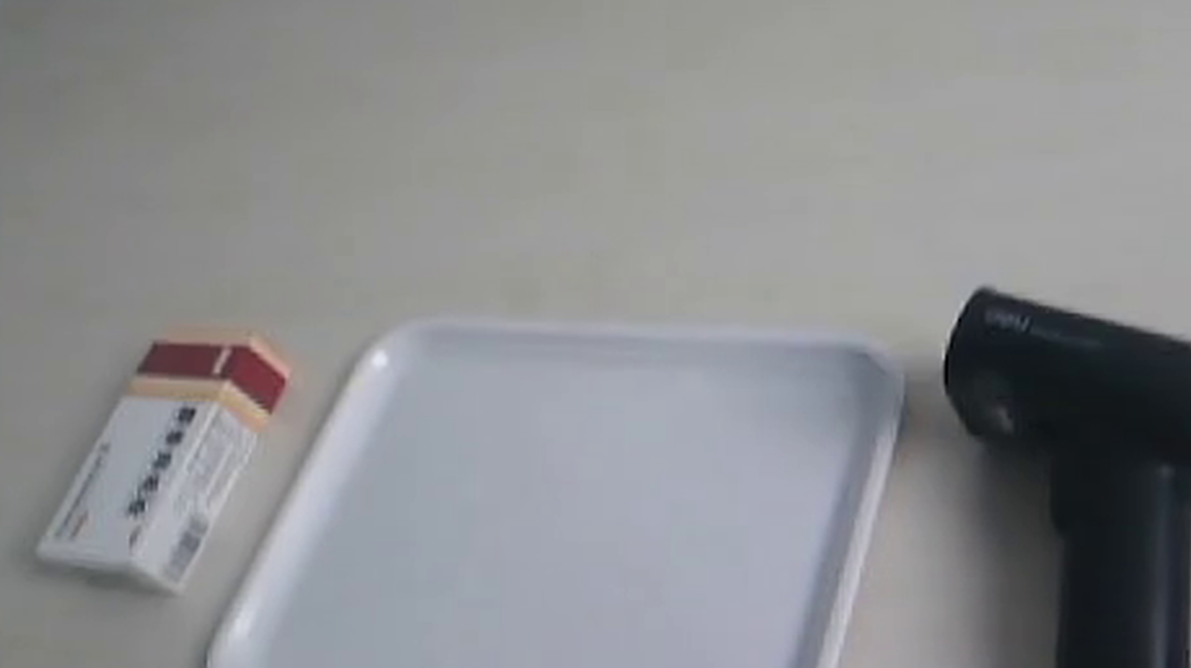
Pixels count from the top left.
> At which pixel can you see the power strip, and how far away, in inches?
There isn't a power strip in this view.
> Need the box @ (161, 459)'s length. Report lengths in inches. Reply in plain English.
Physically, the box @ (161, 459) is about 5 in in length.
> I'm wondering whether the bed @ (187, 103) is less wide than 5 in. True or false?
I'd need a view that shows the bed, and this one doesn't.
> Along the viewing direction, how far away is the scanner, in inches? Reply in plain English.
Seen from the camera, the scanner lies at a depth of 15 in.
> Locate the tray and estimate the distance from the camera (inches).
(570, 537), 20 in
